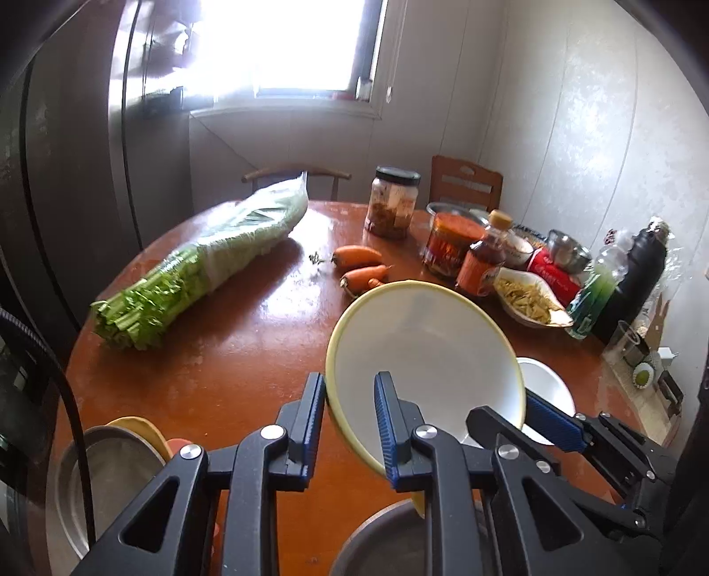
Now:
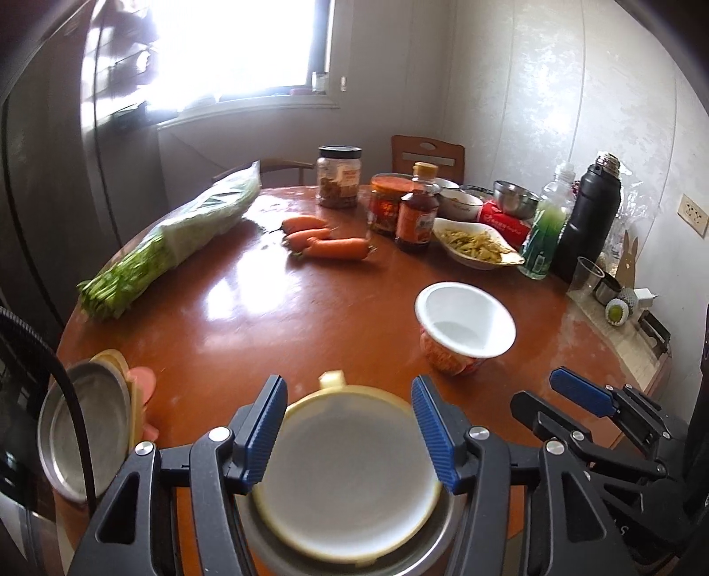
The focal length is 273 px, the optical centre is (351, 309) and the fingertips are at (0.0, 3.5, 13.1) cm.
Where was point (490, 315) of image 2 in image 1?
[552, 392]
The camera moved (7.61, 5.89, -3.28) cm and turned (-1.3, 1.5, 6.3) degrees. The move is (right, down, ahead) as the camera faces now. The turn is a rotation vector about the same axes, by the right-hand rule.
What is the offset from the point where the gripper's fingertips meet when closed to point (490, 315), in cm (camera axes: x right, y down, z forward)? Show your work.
In image 1: (552, 392)
Lens distortion: too large to triangulate
Depth by eye ≈ 28.4 cm
Right of the camera ≈ 15.9 cm
Down from the camera ≈ 0.6 cm
From the fingertips = (right, down, depth) − fingertips = (15.9, 0.6, 28.4) − (0.0, 3.5, 13.1) = (15.9, -2.9, 15.3) cm
Between the fingers? no
